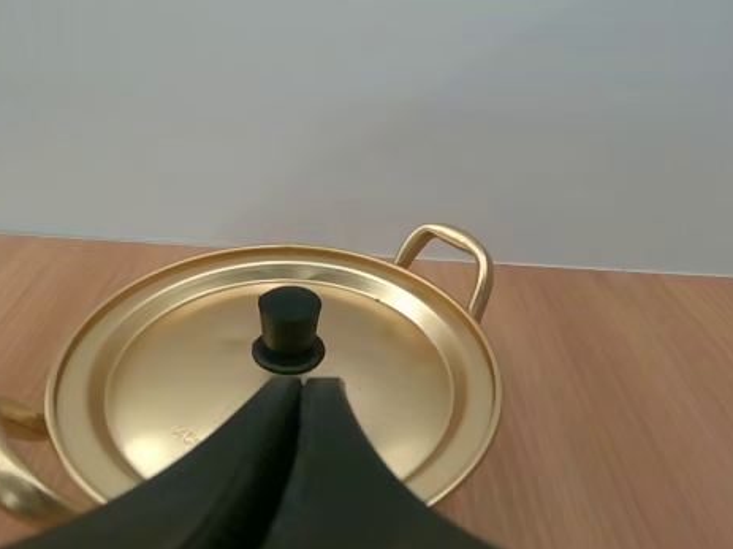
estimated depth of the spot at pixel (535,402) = 33.2 centimetres.
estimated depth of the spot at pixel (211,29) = 35.7 centimetres.
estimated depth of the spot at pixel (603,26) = 36.0 centimetres.
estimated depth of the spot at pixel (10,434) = 19.0 centimetres.
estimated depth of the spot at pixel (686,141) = 40.3 centimetres.
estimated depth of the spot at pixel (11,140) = 39.5 centimetres.
